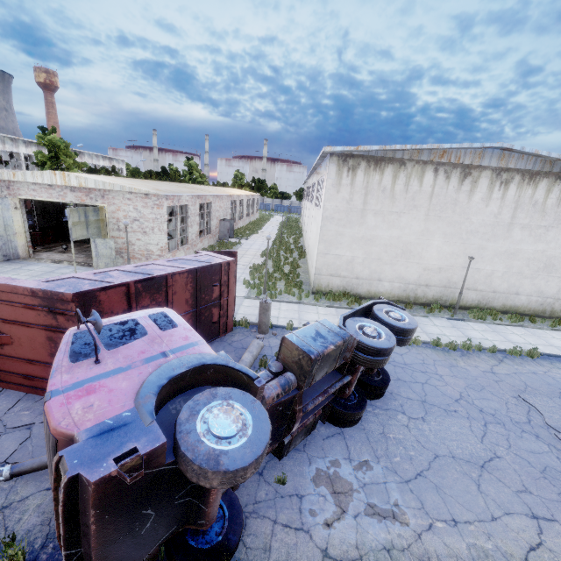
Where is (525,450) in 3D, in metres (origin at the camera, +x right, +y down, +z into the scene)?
(6.29, 4.36, 7.21)

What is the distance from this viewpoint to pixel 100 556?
3416mm

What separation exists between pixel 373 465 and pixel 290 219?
5743cm

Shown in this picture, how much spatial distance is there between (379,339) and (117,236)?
57.6 feet

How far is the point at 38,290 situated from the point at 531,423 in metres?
13.5

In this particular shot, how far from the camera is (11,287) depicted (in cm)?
653

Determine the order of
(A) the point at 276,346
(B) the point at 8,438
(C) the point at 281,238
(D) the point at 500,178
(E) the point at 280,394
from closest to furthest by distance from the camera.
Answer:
(E) the point at 280,394
(B) the point at 8,438
(A) the point at 276,346
(D) the point at 500,178
(C) the point at 281,238

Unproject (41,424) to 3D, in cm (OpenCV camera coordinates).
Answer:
(-558, 337, 655)

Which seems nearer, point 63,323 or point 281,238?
point 63,323

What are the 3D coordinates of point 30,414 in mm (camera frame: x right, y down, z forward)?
(-6068, 3241, 6801)

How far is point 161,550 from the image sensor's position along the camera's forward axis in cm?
430

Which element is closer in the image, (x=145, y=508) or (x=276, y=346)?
(x=145, y=508)

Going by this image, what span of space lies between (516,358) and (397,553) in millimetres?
10565

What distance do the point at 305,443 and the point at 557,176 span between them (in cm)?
1826

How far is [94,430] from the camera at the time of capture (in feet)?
10.6

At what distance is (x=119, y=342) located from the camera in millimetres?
5629

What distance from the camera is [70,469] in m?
2.84

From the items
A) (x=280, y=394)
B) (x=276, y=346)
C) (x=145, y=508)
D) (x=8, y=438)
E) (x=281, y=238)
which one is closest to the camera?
(x=145, y=508)

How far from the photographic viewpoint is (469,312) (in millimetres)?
16266

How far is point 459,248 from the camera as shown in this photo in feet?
51.9

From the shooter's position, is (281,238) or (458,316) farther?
(281,238)

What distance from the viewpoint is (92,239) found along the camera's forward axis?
16.6 m

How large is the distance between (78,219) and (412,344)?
18398mm
